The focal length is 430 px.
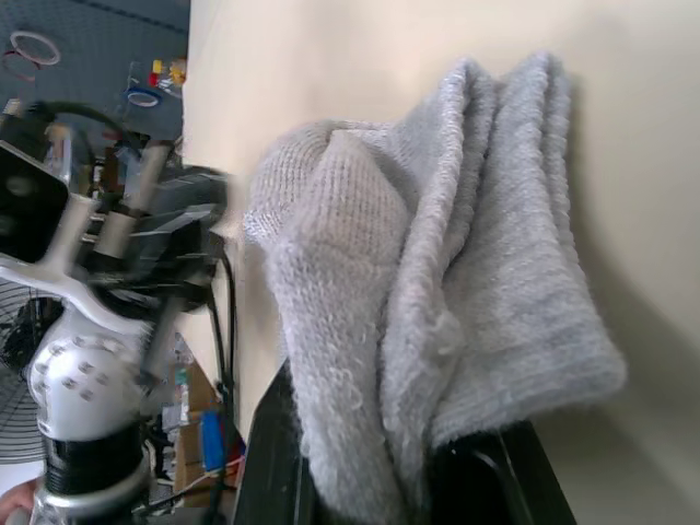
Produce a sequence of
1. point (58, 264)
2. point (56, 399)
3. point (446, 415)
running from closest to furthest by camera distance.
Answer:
point (446, 415), point (58, 264), point (56, 399)

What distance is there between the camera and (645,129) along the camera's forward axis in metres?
0.076

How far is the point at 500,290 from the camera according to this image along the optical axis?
7.0 centimetres

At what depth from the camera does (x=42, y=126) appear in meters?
0.191

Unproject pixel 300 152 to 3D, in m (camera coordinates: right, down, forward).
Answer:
(-0.012, -0.025, 0.102)

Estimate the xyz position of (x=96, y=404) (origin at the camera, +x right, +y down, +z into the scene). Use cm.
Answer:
(-15.8, 9.1, 26.4)

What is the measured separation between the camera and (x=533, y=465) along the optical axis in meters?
0.060

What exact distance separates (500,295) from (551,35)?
0.057m

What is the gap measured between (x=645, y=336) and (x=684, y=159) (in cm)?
3.0

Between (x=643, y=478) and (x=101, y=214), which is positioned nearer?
(x=643, y=478)

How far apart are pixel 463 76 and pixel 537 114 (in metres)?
0.019

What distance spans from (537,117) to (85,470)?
328mm

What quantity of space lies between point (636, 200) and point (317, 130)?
0.071 metres

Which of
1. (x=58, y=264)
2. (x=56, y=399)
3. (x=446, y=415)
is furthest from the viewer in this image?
(x=56, y=399)

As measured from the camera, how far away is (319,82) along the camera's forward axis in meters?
0.224

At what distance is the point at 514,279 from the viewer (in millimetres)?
71

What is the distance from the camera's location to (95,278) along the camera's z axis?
0.618ft

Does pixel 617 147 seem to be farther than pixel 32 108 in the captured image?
No

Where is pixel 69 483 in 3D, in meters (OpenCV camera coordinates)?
(-0.182, 0.147, 0.275)

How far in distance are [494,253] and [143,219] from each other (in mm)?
163

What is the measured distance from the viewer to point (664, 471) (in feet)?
0.233

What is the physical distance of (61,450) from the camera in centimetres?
26.9
